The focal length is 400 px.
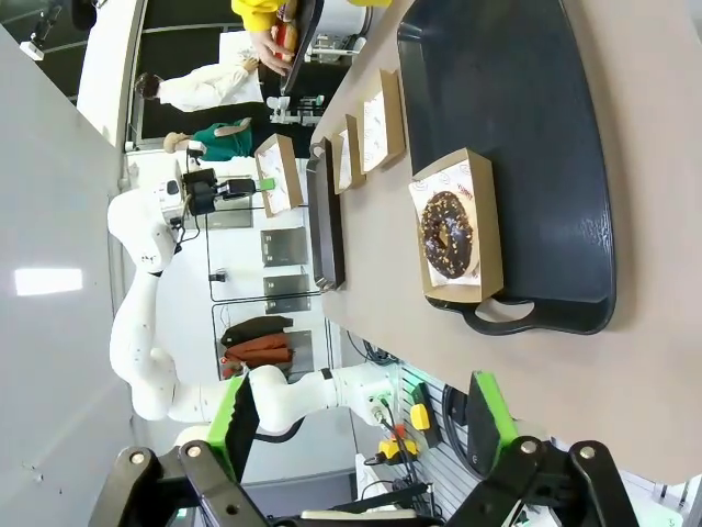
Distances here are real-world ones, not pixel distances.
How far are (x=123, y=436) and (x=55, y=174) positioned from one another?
2582 millimetres

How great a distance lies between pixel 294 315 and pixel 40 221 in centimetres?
294.1

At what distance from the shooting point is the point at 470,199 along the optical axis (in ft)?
1.20

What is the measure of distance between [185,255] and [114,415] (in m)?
1.93

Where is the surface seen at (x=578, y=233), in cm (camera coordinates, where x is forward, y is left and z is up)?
(27.2, -17.4, 3.0)

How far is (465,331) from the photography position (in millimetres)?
456

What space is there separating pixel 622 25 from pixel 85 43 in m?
5.11

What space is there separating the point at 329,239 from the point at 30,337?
232.8 cm

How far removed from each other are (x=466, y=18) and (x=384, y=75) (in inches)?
8.41

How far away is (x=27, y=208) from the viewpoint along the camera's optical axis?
2057 mm

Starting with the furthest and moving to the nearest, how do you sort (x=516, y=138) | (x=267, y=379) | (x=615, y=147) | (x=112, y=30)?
(x=112, y=30) > (x=267, y=379) > (x=516, y=138) > (x=615, y=147)

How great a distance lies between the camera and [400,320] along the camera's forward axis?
0.65 metres

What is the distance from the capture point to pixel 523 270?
1.112 ft

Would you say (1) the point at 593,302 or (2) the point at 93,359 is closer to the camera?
(1) the point at 593,302

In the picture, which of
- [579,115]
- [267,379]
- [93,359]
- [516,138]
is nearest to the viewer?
[579,115]

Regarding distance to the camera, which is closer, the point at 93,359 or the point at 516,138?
the point at 516,138

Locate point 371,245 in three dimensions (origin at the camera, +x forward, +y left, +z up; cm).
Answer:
(76.1, -3.7, 5.1)

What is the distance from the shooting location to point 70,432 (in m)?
2.30

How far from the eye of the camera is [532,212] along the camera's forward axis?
1.051 ft

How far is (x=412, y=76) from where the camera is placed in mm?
477

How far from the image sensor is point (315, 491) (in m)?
4.82

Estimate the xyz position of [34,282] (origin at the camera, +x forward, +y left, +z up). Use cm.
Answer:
(213.1, 219.3, -7.4)

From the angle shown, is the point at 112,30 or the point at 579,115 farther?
the point at 112,30
